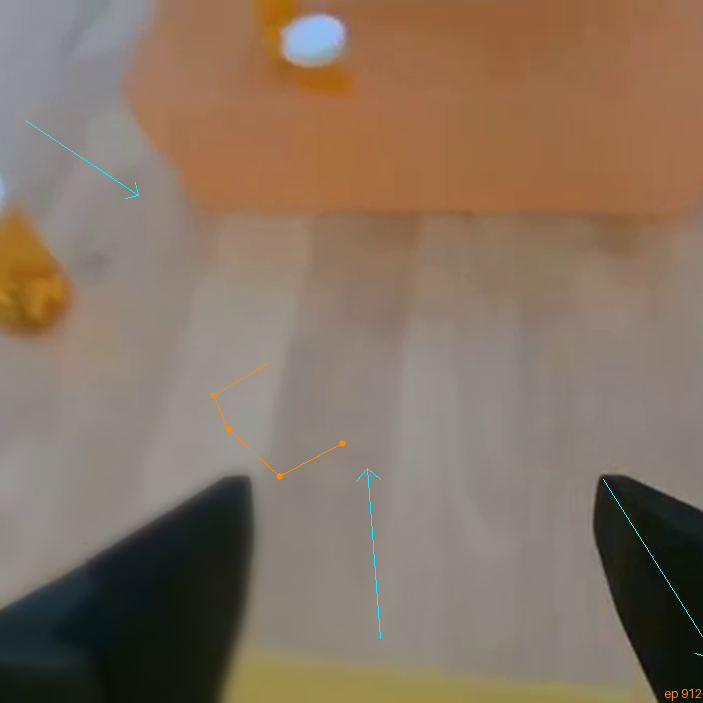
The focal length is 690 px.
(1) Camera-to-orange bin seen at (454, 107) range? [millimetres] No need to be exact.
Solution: about 258 mm
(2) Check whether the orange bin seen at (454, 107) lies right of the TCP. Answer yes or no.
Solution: yes
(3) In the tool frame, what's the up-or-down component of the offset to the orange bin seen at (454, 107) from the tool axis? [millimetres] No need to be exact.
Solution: up by 67 mm
